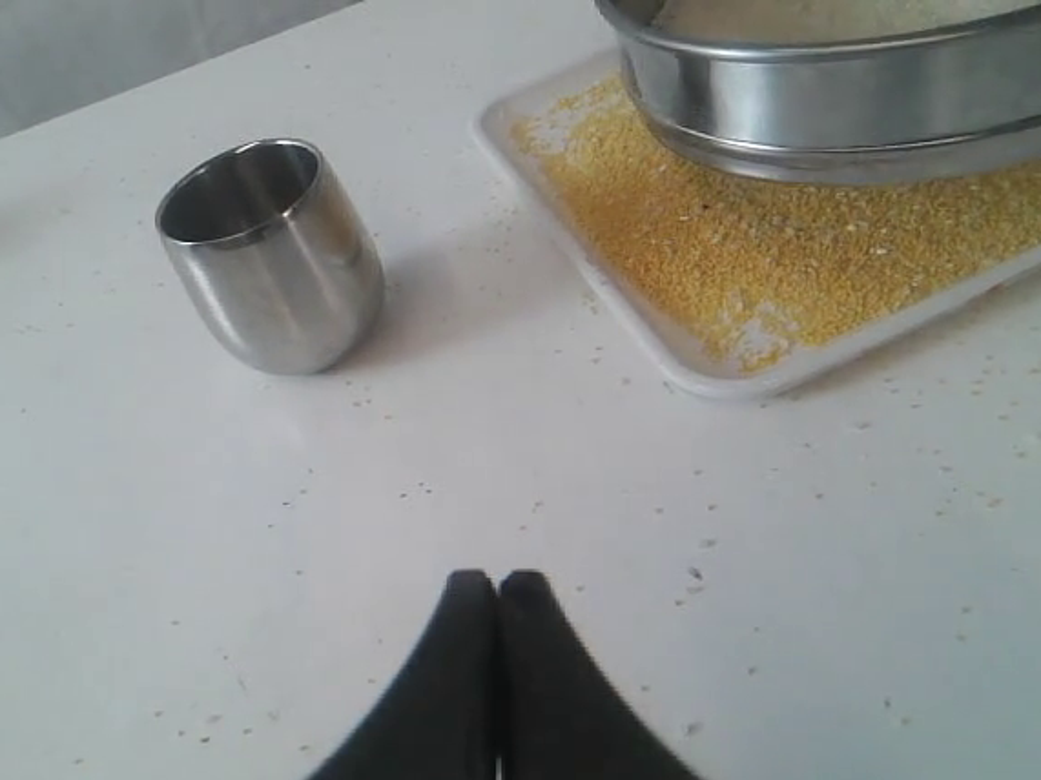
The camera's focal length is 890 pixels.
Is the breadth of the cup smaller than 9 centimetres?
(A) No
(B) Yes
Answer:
(B) Yes
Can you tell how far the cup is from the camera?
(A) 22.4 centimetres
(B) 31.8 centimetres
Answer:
(B) 31.8 centimetres
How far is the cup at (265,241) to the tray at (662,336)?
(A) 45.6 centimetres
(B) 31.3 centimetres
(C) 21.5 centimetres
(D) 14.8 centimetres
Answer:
(D) 14.8 centimetres
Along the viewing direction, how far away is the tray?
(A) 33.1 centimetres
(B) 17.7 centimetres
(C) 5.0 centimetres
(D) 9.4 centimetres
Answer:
(A) 33.1 centimetres
